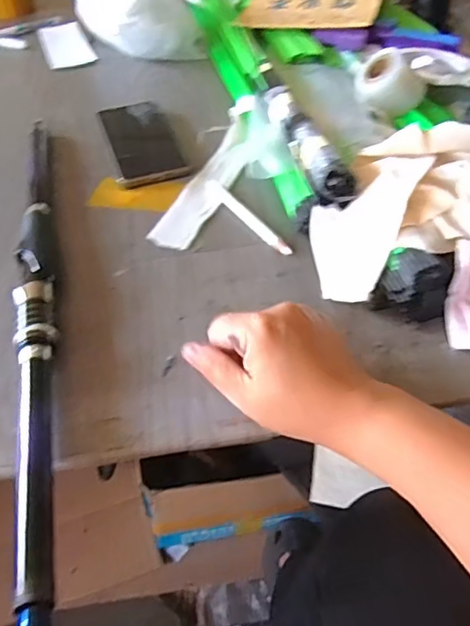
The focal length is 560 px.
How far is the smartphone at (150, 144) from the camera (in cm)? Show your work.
Opposite edges: (131, 104), (160, 182)
True span across the line of sight ≈ 9.1 cm
Span in the image = √((160 − 131)² + (182 − 104)²) = 83 px
Depth = focal length × true span ÷ span in the image = 560 × 9.1 ÷ 83 = 61.4 cm
